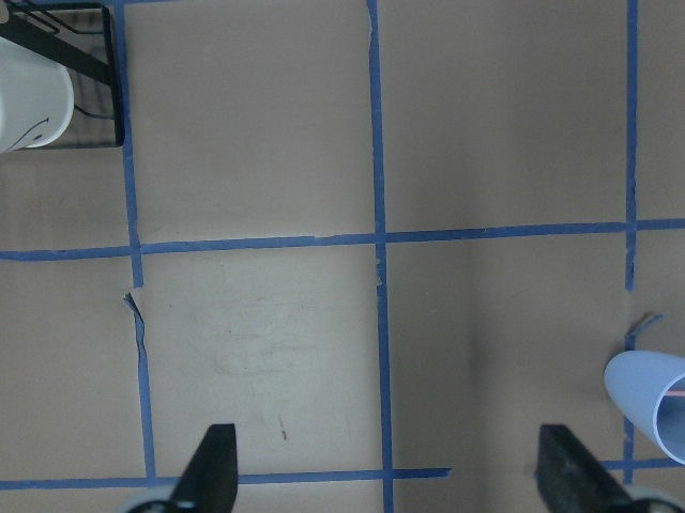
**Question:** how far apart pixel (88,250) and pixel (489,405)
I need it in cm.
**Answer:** ~42.0 cm

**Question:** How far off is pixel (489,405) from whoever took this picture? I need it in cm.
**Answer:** ~48.7 cm

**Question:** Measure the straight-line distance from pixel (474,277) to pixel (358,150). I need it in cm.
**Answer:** ~16.5 cm

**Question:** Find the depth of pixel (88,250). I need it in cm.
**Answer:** ~48.3 cm

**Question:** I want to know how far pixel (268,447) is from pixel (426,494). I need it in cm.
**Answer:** ~16.5 cm

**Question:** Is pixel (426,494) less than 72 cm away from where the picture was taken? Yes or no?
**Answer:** yes

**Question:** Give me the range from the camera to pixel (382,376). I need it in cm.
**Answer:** ~48.7 cm

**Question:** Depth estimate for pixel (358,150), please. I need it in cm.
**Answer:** ~47.1 cm

